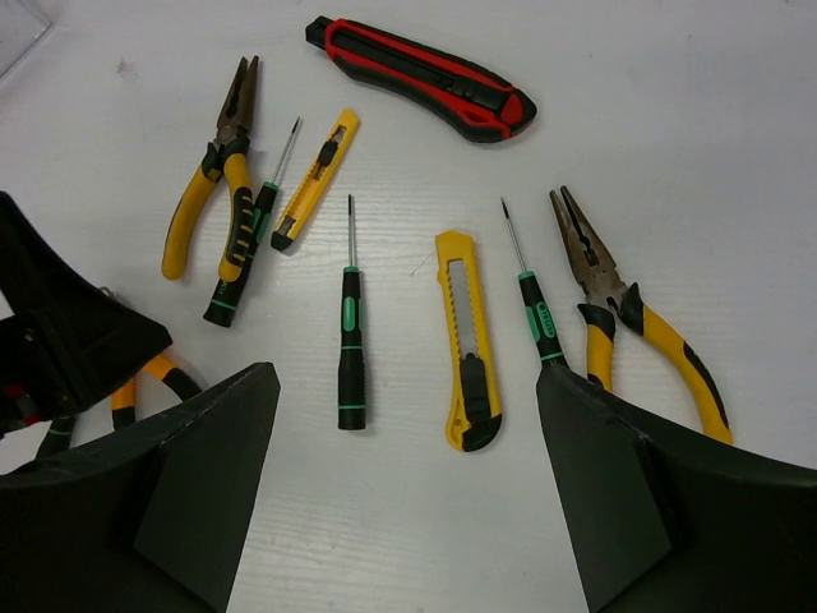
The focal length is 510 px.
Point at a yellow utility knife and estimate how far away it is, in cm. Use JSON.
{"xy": [475, 418], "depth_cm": 27.9}
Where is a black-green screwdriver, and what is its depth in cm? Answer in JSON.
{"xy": [352, 369], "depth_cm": 29.4}
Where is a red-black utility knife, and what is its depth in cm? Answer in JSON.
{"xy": [489, 111], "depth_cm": 29.2}
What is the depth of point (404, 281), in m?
0.306
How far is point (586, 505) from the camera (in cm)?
10.7
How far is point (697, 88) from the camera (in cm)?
28.5
